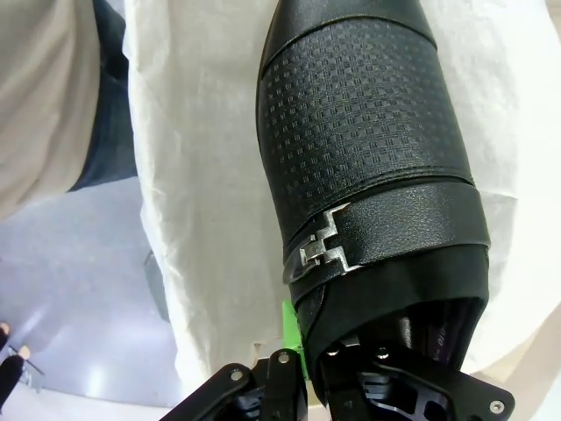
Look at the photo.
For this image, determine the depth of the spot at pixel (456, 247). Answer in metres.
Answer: 0.088 m.
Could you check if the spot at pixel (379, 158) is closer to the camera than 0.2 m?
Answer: Yes.
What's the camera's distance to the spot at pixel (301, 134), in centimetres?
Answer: 10.5 cm.
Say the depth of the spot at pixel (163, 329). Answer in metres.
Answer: 1.315 m.
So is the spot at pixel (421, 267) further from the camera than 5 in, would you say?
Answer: No.
